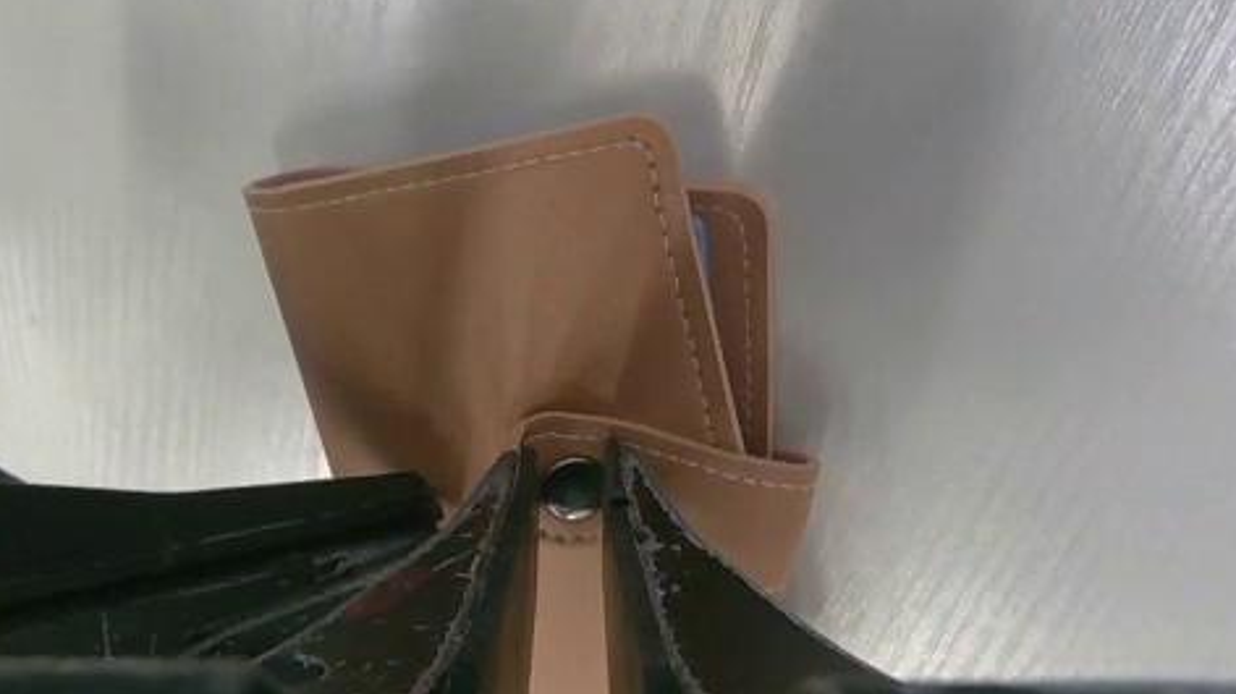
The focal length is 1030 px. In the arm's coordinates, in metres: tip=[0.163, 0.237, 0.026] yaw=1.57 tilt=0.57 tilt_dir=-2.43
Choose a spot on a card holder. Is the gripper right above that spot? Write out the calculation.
Card holder: pixel (488, 299)
Spot straight below the gripper: (577, 460)
Gap right in the image ≈ -0.015 m
Gap up in the image ≈ 0.021 m
Image right, in the arm's axes = (cos(yaw), sin(yaw)) = (cos(1.57), sin(1.57)) = (0.001, 1.000)
Image up, in the arm's axes = (-sin(yaw), cos(yaw)) = (-1.000, 0.001)
Move = gap right × image right + gap up × image up = -0.015 × (0.001, 1.000) + 0.021 × (-1.000, 0.001) = (-0.021, -0.015) m
Goal = tip + move = (0.163, 0.237) + (-0.021, -0.015) = (0.142, 0.222) m
Distance to move = √((-0.021)² + (-0.015)²) = 0.026 m
Lined up (within 0.02 m)? 0.026 ≥ 0.02, so no
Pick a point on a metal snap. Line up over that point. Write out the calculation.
Metal snap: pixel (572, 491)
Spot straight below the gripper: (577, 460)
Gap right in the image ≈ -0.001 m
Gap up in the image ≈ -0.006 m
Image right, in the arm's axes = (cos(yaw), sin(yaw)) = (cos(1.57), sin(1.57)) = (0.001, 1.000)
Image up, in the arm's axes = (-sin(yaw), cos(yaw)) = (-1.000, 0.001)
Move = gap right × image right + gap up × image up = -0.001 × (0.001, 1.000) + (-0.006) × (-1.000, 0.001) = (0.006, -0.001) m
Goal = tip + move = (0.163, 0.237) + (0.006, -0.001) = (0.169, 0.236) m
Distance to move = √(0.006² + (-0.001)²) = 0.006 m
Lined up before the move (within 0.02 m)? 0.006 < 0.02, so yes
